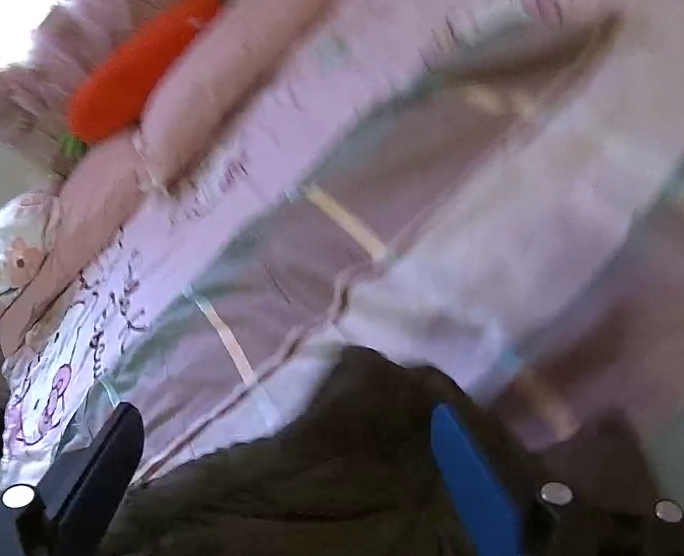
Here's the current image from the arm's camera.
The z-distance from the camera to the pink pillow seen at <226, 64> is 0.705 metres.
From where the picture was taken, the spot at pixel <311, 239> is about 0.447 metres away.
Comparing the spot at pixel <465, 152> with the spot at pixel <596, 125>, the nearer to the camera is the spot at pixel <596, 125>.
